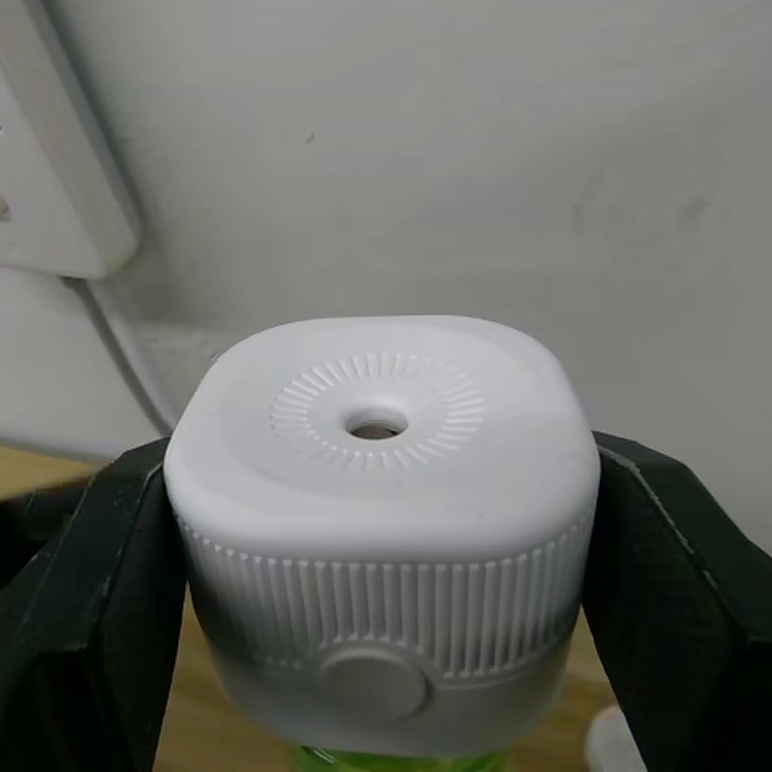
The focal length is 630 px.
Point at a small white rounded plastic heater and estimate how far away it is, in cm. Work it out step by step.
Location: (381, 481)
Endpoints: (184, 536), (589, 536)
Size in pixels = 589 - 184 = 405 px
Actual size ~ 4.8 cm
Distance from the camera = focal length * actual size / size in pixels = 630 * 4.8 / 405 = 7.5 cm
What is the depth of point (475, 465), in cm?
7.4
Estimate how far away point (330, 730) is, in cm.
7.9
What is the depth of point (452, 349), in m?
0.100
